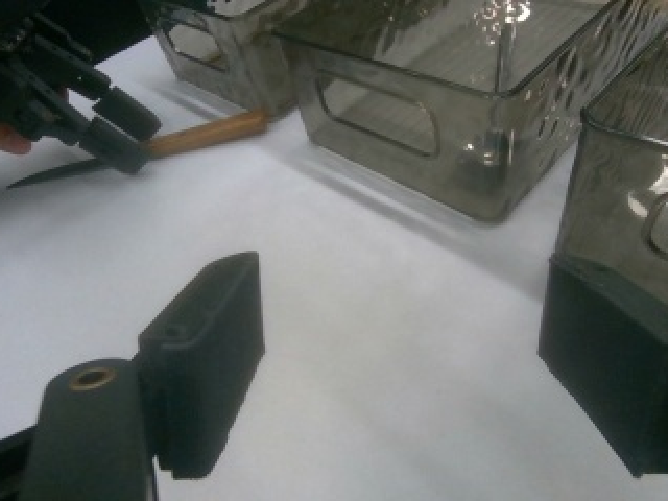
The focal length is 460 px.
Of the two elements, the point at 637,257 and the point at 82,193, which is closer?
the point at 637,257

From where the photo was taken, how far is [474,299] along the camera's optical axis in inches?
8.10

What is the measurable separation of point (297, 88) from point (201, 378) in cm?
24.0

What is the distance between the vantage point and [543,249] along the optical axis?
0.705 ft

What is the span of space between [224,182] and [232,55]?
3.50 inches

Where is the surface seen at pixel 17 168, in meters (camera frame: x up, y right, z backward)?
(0.065, -0.248, -0.369)

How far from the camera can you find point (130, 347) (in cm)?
23.0

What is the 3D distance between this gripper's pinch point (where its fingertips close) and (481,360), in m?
0.10

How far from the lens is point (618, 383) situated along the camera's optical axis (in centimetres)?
7.4

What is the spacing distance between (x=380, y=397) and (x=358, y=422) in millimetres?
14

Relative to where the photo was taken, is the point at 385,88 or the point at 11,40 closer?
the point at 385,88

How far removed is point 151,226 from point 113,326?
0.07 metres

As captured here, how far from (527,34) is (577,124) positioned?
5.67 inches

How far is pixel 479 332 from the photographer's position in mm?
195

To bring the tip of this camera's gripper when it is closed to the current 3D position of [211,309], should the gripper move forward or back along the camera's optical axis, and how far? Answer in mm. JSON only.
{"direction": "back", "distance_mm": 37}

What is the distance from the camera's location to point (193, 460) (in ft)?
0.23

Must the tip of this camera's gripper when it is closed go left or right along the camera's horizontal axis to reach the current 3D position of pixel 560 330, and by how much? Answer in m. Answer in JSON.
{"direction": "right", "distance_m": 0.031}

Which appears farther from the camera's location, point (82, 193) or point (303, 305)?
point (82, 193)

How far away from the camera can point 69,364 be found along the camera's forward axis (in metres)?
0.23

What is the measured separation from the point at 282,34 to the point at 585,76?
0.526 feet

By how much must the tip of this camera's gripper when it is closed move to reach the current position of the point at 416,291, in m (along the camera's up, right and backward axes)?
(-0.013, 0.024, -0.104)

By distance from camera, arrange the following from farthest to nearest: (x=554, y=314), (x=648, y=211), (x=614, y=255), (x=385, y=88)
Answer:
(x=385, y=88)
(x=614, y=255)
(x=648, y=211)
(x=554, y=314)

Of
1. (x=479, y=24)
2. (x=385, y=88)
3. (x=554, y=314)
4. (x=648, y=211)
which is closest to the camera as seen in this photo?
(x=554, y=314)

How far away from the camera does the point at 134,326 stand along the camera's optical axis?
0.24m

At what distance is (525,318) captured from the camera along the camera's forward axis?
0.637 ft

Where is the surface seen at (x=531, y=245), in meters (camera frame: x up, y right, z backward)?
(0.003, 0.097, -0.218)

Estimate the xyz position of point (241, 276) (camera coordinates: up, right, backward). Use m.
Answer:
(-0.005, -0.017, -0.086)
